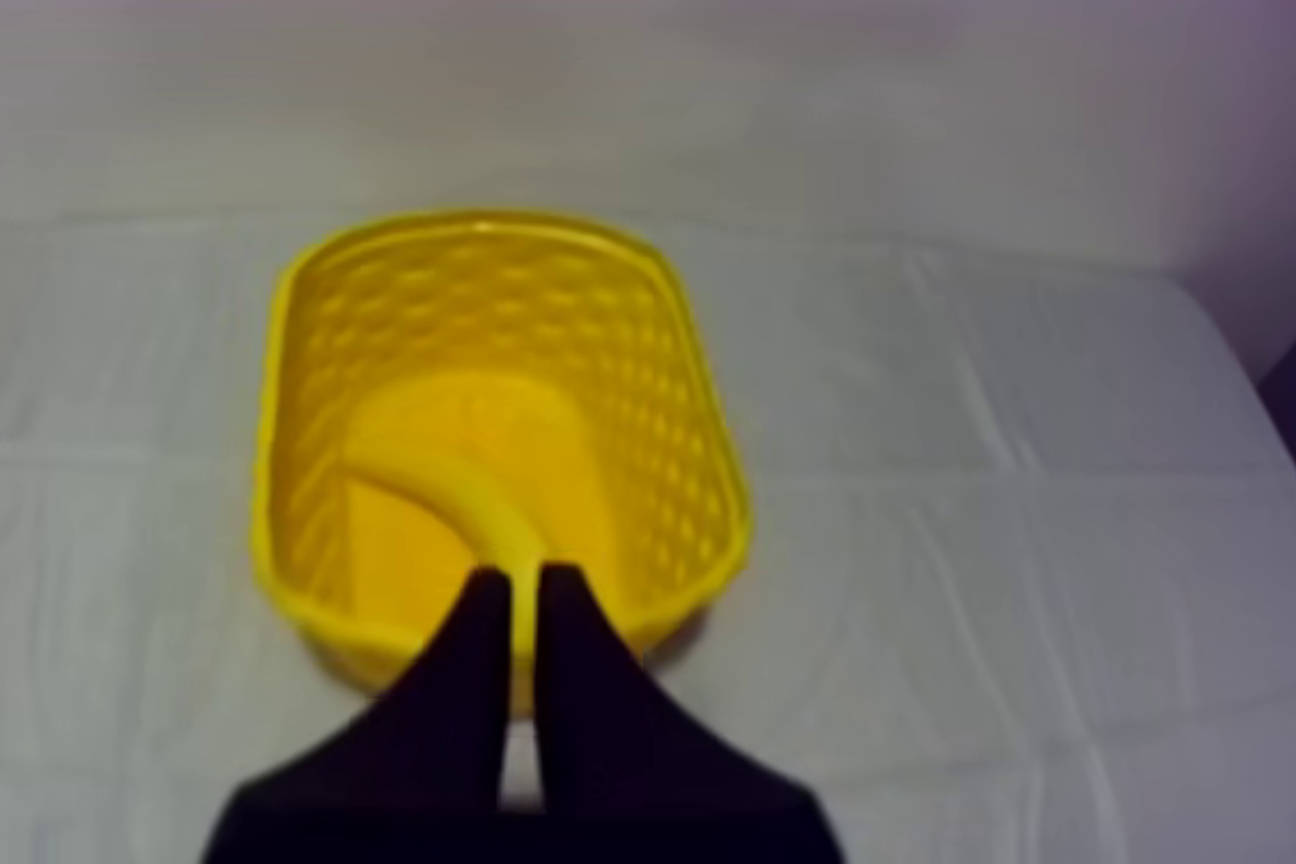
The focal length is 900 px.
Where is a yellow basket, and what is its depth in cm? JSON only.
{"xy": [492, 430], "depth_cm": 46.1}
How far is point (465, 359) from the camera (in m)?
0.467
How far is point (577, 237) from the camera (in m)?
0.416
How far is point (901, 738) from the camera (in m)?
0.379
